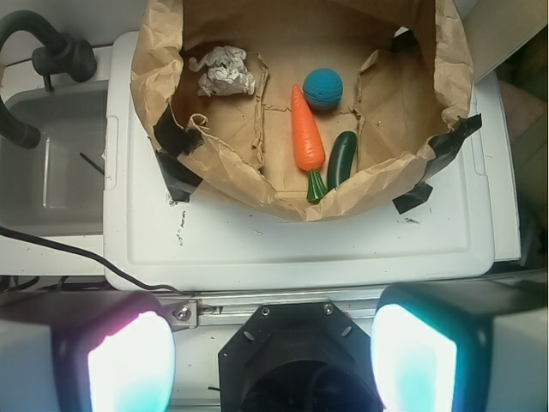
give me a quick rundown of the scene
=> An open brown paper bag held with black tape sits on a white surface, with a toy carrot, a dark green cucumber-like item, a blue ball and a crumpled ball of paper or foil inside. A grey sink with a dark faucet is on the left. The gripper's two glowing fingertips show at the bottom of the frame.
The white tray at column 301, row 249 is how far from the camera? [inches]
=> 11.5 in
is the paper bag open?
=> yes, it's open
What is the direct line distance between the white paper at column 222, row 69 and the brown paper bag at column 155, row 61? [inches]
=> 3.3 in
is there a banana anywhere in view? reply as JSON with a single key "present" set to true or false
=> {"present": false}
